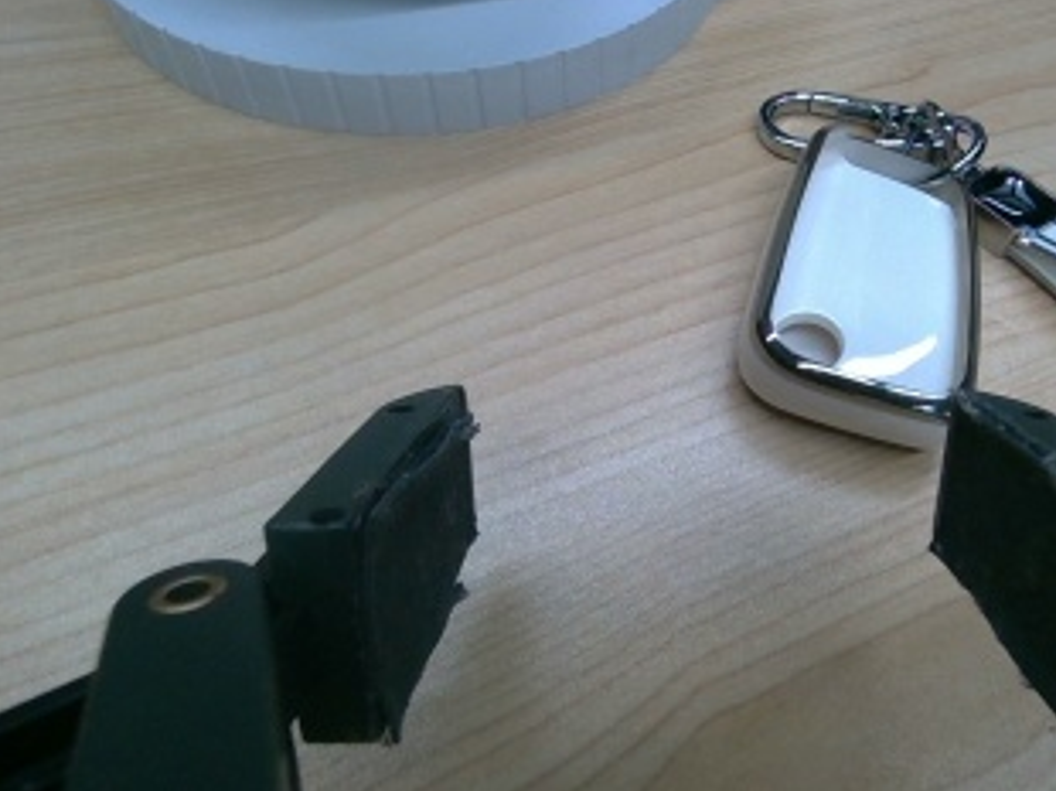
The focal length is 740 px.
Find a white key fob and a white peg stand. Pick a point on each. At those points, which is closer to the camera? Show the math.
White key fob: pixel (860, 325), depth ≈ 13.1 cm
White peg stand: pixel (332, 59), depth ≈ 16.0 cm
Compare the depths: 13.1 < 16.0
Answer: white key fob
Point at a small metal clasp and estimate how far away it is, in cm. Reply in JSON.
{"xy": [941, 138], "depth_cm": 16.8}
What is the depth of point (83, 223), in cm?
15.0
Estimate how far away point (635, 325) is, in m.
0.14
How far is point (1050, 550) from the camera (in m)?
0.07
